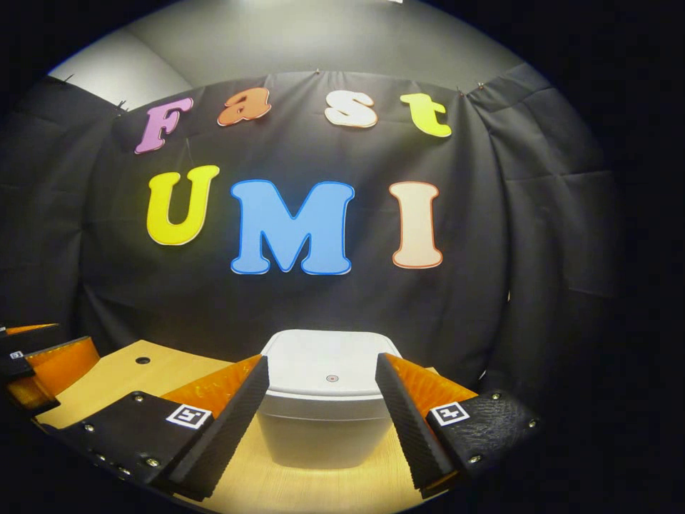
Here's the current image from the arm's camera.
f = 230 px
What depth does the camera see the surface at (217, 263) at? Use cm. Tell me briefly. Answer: The camera is 59.6 cm from the surface at (217, 263).
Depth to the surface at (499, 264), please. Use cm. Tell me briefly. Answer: Somewhere near 66.8 cm.
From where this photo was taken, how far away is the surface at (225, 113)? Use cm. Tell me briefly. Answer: Estimated at 59.1 cm.
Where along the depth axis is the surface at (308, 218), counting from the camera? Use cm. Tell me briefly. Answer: It's roughly 61.8 cm from the lens.
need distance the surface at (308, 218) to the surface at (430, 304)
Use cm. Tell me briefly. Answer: The distance is about 47.1 cm.
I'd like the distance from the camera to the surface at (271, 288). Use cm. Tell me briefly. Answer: 61.5 cm.
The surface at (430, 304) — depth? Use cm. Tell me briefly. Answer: Close to 66.3 cm.
